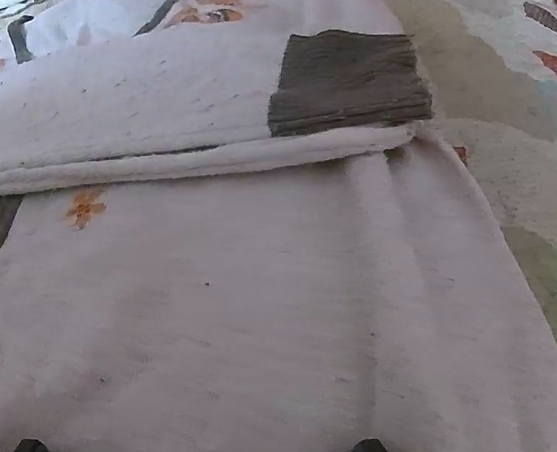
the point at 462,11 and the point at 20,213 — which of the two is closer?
the point at 20,213

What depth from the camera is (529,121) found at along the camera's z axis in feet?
0.795

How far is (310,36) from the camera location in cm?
22.5

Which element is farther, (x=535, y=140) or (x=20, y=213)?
(x=535, y=140)

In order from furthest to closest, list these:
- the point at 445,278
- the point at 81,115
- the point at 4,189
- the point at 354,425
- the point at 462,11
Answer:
the point at 462,11, the point at 81,115, the point at 4,189, the point at 445,278, the point at 354,425

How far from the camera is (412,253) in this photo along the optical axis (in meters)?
0.142

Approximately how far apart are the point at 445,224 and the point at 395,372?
6.9 centimetres

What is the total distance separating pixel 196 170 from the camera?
0.172m

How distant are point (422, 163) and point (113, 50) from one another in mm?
178

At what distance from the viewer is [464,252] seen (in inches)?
6.07

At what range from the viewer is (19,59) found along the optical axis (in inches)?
11.53

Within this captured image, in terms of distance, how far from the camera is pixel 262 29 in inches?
9.65

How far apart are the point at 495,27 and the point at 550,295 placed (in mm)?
281

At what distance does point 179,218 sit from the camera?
0.161 m

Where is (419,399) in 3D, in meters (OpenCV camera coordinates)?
(0.039, 0.044, 0.110)

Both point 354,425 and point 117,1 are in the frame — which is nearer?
point 354,425

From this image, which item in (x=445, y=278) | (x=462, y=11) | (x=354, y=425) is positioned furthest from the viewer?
(x=462, y=11)

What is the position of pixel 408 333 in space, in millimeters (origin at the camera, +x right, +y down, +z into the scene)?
(38, 29, 123)

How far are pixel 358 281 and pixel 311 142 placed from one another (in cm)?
5.9

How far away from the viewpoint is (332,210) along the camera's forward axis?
165mm

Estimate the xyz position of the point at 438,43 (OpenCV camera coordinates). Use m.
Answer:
(0.119, -0.137, 0.294)

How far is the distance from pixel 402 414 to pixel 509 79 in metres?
0.261

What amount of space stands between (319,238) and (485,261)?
0.203 feet
